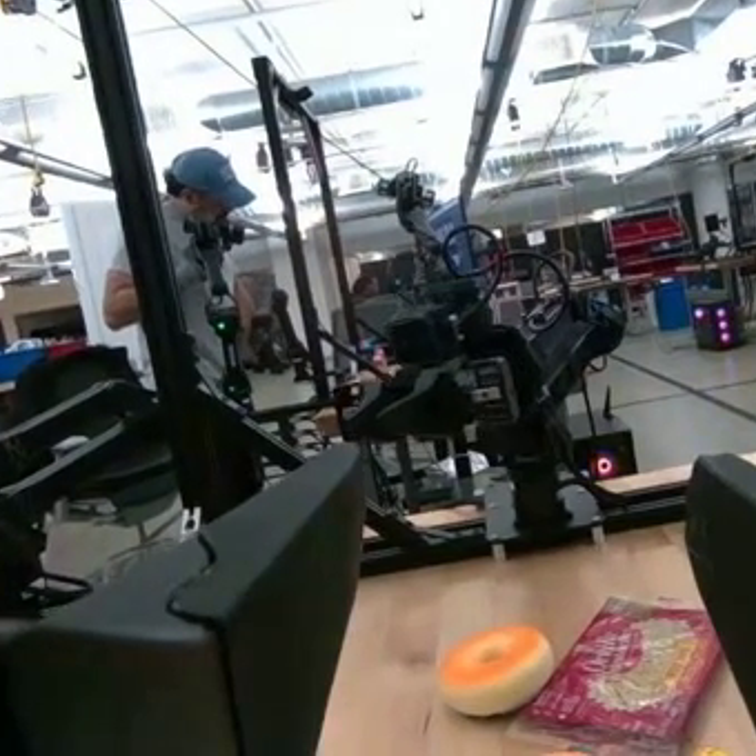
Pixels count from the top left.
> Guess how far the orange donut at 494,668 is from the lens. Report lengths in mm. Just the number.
495
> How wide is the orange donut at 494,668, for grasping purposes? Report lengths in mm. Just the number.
85
